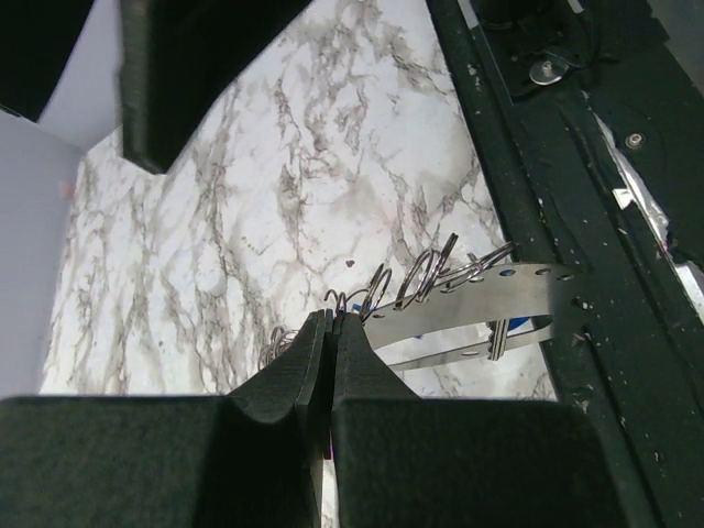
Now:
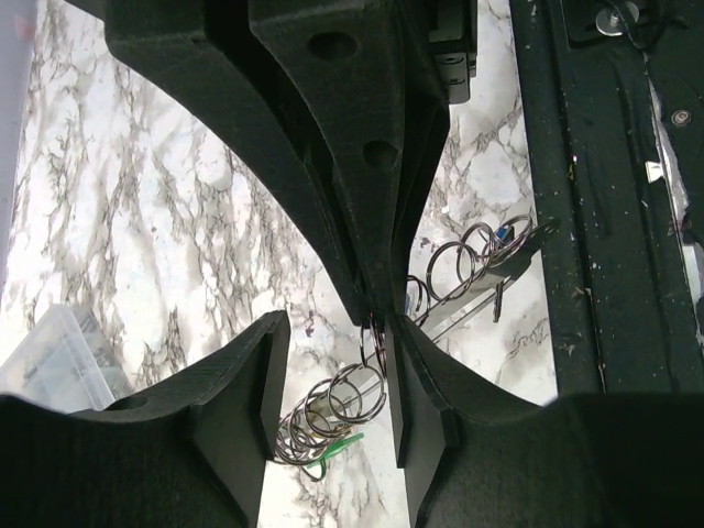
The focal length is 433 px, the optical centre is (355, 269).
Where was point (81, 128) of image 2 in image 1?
[105, 262]
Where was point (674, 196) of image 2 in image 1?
[651, 217]
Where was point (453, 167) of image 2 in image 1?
[424, 233]
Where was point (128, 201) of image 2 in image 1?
[139, 321]
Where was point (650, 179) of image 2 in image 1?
[622, 206]
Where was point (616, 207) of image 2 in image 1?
[594, 240]
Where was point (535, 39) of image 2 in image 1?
[483, 104]
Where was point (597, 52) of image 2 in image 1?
[540, 101]
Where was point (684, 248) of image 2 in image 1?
[678, 269]
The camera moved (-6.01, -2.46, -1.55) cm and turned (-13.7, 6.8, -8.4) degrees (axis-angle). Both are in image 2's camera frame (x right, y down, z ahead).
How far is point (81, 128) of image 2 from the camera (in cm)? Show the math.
In image 1: (105, 262)
Lens distortion: small
Without the rotation = (105, 262) rotated by (13.7, -6.8, 8.4) degrees = (30, 105)
Parallax in x = 30 - 81 = -51 px
Pixels from centre = 30 - 355 = -325 px
Depth = (focal length * move right - pixels from centre * move ahead) / parallax = (433 * (-6.01) - (-325) * (-1.55)) / (-51) = (-2602.33 - 503.75) / (-51) = -3106.08 / (-51) = 60.9 cm
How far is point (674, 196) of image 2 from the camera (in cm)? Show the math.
In image 1: (651, 217)
Lens distortion: small
Without the rotation = (651, 217) rotated by (13.7, -6.8, 8.4) degrees = (604, 155)
Parallax in x = 604 - 674 = -70 px
Pixels from centre = 604 - 355 = 249 px
Depth = (focal length * move right - pixels from centre * move ahead) / parallax = (433 * (-6.01) - 249 * (-1.55)) / (-70) = (-2602.33 - (-385.95)) / (-70) = -2216.38 / (-70) = 31.7 cm
